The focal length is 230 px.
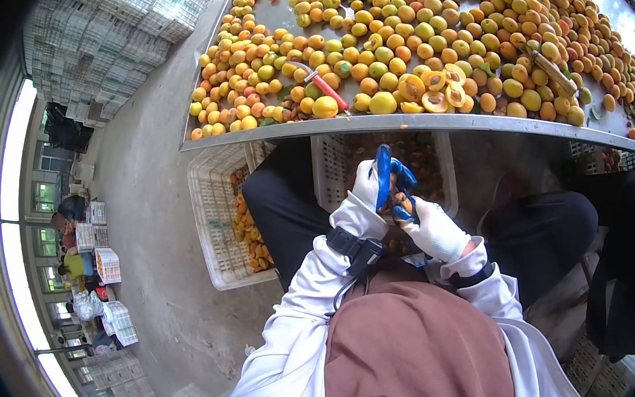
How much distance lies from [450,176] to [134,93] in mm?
3161

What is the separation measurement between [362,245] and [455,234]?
0.502ft

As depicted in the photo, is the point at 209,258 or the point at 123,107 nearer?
the point at 209,258

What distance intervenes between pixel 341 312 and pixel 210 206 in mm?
788

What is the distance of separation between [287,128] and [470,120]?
1.114ft

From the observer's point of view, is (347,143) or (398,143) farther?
(347,143)

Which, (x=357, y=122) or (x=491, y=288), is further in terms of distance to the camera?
(x=357, y=122)

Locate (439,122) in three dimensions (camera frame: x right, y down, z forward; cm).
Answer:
(19.8, -12.5, 32.8)

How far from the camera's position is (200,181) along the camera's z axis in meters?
0.90

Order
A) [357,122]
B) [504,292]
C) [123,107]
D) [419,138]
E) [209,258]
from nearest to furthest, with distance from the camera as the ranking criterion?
[504,292] → [357,122] → [419,138] → [209,258] → [123,107]

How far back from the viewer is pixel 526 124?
0.834 feet

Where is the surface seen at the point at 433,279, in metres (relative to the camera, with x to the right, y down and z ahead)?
(0.197, 0.142, 0.350)

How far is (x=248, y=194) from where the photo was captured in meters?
0.48

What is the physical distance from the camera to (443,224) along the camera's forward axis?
1.034ft

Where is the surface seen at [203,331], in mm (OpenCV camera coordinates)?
(-748, 850, 1188)

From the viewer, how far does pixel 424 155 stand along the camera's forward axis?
0.65 m

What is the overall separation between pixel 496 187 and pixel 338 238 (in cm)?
60.9

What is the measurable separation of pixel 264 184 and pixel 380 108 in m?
0.28

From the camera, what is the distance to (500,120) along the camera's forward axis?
0.28 metres

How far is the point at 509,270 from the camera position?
21.03 inches

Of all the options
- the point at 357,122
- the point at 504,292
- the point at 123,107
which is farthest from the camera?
the point at 123,107

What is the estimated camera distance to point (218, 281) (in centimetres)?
78.7

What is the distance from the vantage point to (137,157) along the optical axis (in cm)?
169.1
